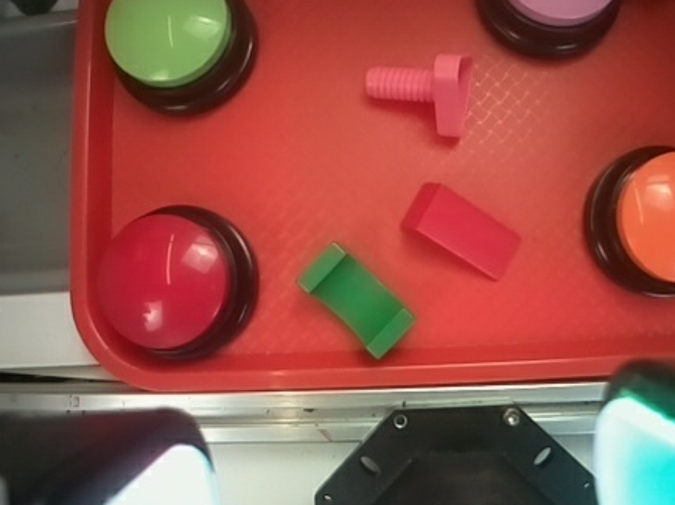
Input: If the red wedge block at (462, 230) were pushed toward the right edge of the photo, would it get horizontally farther from the green arch block at (355, 300)?
Output: yes
Input: If the red wedge block at (462, 230)'s image x-coordinate (increasing rightward) were mistakenly reported using the green arch block at (355, 300)'s, would the value be too large or too small?
Output: too small
Input: If the photo were flipped horizontally, which side would the red tray at (111, 344) be on, right or left?
Output: right
